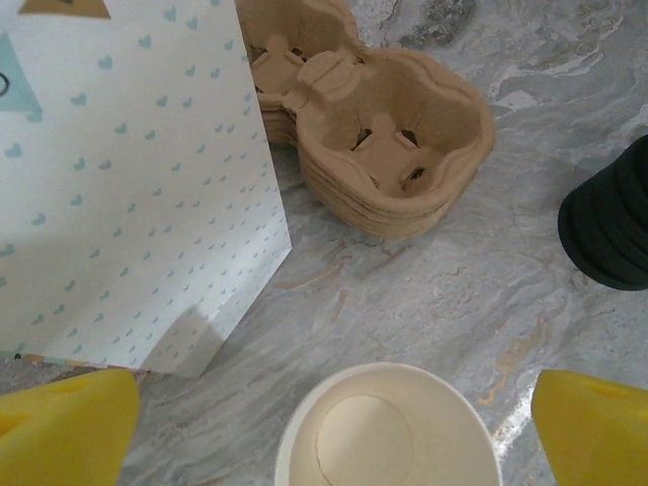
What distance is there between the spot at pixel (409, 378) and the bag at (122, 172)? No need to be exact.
Best guess: 0.14 metres.
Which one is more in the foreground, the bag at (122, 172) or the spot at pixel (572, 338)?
The bag at (122, 172) is closer to the camera.
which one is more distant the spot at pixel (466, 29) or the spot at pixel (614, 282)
It would be the spot at pixel (466, 29).
